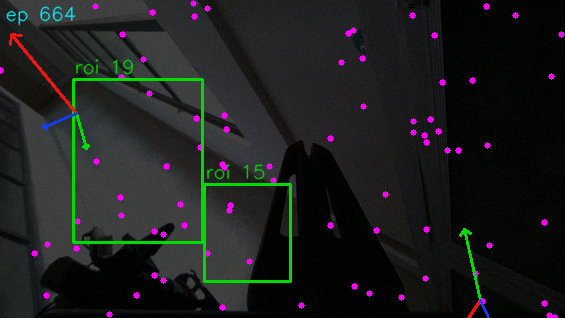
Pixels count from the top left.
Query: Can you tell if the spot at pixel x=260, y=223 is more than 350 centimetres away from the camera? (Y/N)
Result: N
